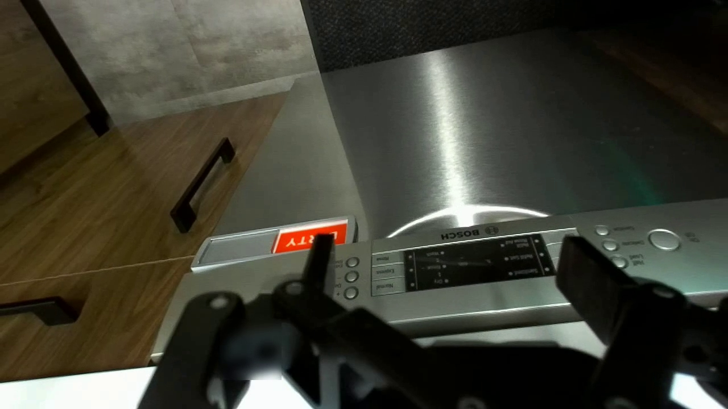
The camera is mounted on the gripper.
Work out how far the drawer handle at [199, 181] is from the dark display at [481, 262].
approximately 16.9 inches
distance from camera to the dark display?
approximately 14.0 inches
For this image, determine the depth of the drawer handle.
approximately 23.8 inches
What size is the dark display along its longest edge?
approximately 4.8 inches
